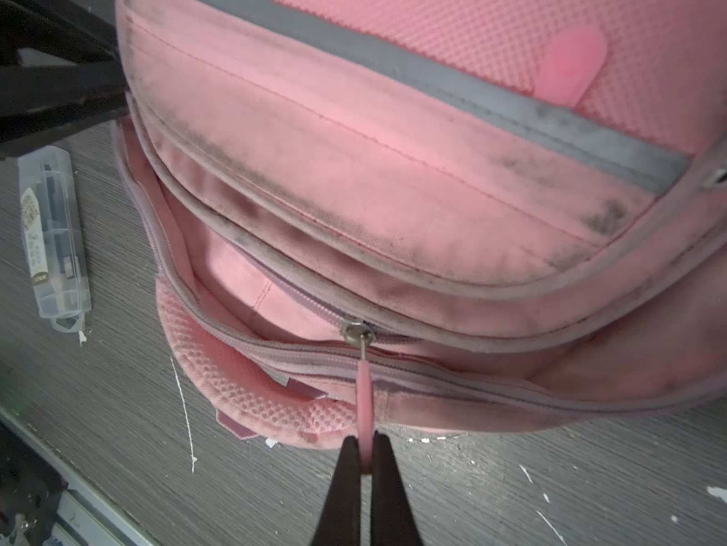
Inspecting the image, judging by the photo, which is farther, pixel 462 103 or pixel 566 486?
pixel 566 486

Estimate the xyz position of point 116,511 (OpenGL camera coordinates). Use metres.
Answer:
(-0.198, -0.179, -0.246)

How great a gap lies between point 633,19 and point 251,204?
0.378ft

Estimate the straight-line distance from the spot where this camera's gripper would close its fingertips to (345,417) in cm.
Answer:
3.5

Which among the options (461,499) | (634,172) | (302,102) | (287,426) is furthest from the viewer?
(461,499)

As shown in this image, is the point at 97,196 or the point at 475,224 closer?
the point at 475,224

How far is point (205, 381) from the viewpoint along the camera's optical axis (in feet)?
0.469

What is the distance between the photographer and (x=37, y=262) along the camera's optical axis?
0.244 meters

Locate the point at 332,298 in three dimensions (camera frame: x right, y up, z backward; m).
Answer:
(-0.011, -0.009, -0.110)

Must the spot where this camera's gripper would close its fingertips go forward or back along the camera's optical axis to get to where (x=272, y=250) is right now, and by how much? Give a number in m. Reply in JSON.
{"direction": "forward", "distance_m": 0.021}

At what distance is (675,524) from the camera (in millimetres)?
136

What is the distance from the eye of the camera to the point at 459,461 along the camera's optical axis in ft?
0.540

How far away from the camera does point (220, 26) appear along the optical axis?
0.103m

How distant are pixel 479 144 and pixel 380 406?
0.092 metres

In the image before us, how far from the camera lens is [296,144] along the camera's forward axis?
104mm

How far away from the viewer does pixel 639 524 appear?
0.459 feet

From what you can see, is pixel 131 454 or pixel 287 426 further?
pixel 131 454

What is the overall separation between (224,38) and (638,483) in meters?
0.243

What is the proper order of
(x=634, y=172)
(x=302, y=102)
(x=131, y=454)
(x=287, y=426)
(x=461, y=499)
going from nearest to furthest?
(x=634, y=172) → (x=302, y=102) → (x=287, y=426) → (x=461, y=499) → (x=131, y=454)

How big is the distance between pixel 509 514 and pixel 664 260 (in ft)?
0.471

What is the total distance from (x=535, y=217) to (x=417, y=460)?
0.474 ft

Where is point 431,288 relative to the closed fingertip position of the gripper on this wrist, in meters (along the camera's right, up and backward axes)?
(0.021, 0.046, -0.002)

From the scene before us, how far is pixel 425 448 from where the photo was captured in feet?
0.558

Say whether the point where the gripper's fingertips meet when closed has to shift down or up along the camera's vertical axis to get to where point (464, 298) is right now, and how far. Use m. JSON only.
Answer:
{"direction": "up", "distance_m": 0.043}

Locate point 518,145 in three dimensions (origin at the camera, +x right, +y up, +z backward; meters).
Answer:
(0.040, 0.031, -0.079)

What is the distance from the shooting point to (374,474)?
75mm

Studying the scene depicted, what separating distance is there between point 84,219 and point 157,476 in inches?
7.96
